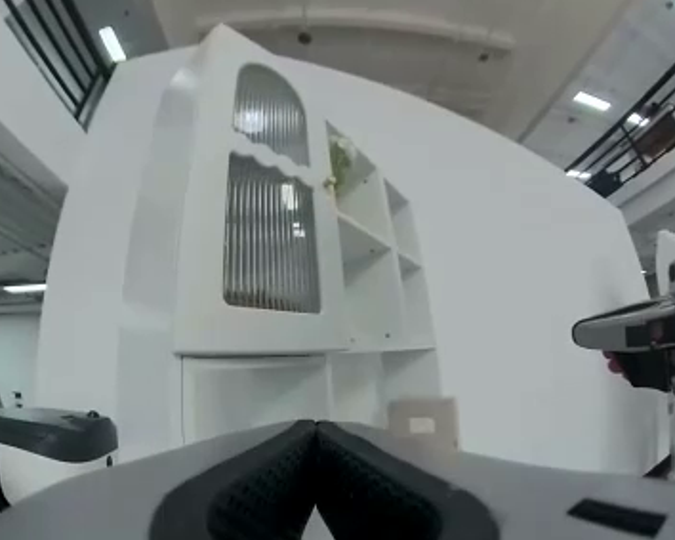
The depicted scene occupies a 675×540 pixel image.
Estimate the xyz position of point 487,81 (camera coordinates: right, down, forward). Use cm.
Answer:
(290.5, -359.7, 471.2)

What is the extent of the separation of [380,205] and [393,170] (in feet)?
2.058

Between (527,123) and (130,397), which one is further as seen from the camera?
(527,123)

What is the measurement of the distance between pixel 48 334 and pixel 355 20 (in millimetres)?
5265

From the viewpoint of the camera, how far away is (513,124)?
5.355m

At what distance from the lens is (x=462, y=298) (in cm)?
125.3

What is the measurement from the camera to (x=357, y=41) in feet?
12.988

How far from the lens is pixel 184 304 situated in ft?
0.975

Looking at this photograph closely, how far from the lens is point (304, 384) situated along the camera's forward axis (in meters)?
0.516

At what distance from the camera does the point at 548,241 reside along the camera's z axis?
1455mm

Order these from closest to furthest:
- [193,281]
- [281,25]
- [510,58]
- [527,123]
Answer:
[193,281] < [281,25] < [510,58] < [527,123]

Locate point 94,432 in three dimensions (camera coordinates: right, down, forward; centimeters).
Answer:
(-80.2, 54.3, 68.8)

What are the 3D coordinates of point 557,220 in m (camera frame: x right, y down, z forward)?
(1.344, -0.306, 1.545)

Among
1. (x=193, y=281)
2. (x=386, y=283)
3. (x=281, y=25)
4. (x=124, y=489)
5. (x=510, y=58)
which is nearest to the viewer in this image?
(x=124, y=489)

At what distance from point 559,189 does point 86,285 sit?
2.870m

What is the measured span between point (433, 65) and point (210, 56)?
5.505m

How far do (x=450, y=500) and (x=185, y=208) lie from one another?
372 mm

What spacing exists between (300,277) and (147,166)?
38.4 cm

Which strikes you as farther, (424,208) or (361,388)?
(424,208)

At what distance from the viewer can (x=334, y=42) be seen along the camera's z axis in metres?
3.939

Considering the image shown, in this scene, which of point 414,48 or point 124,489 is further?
point 414,48

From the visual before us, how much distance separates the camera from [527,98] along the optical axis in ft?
15.700

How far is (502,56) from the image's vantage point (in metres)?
4.255
